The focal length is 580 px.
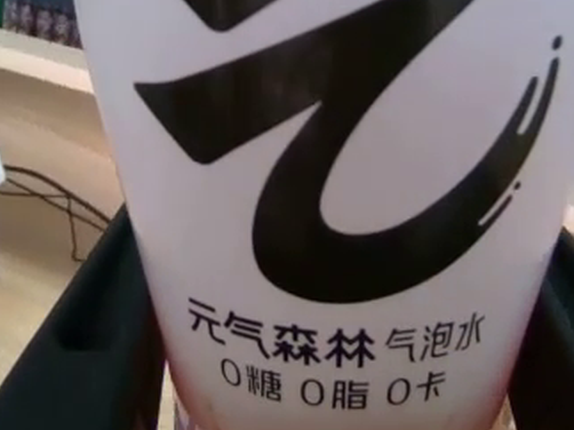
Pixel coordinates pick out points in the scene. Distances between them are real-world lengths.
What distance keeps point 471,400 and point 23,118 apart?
665mm

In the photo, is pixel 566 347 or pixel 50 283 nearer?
pixel 566 347

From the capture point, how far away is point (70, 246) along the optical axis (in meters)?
0.57

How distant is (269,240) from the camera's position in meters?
0.07

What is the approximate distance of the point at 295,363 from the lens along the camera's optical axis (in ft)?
0.25

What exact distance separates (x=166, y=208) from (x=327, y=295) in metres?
0.02

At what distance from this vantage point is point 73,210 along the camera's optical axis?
633mm

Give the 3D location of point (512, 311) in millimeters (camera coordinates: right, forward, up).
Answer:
(30, 78, -13)

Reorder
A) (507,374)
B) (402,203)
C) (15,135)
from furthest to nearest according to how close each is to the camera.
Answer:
(15,135) → (507,374) → (402,203)

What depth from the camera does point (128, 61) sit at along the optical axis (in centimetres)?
6.1

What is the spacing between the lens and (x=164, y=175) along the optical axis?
0.07 meters

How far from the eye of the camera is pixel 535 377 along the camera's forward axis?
3.42 inches

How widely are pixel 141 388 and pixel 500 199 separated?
0.05 metres

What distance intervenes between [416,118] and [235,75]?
18mm

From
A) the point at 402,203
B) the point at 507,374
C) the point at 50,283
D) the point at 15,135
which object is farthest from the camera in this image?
the point at 15,135

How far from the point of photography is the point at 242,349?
76 millimetres

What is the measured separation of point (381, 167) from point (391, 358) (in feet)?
0.09

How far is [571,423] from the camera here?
0.08 m

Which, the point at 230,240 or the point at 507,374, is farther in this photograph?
the point at 507,374

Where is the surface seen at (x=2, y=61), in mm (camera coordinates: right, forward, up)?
(-269, 542, 146)

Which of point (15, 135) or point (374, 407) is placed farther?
point (15, 135)

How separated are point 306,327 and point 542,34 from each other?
0.04 m

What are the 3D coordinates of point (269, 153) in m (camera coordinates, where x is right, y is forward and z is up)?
(-0.002, 0.060, 0.006)
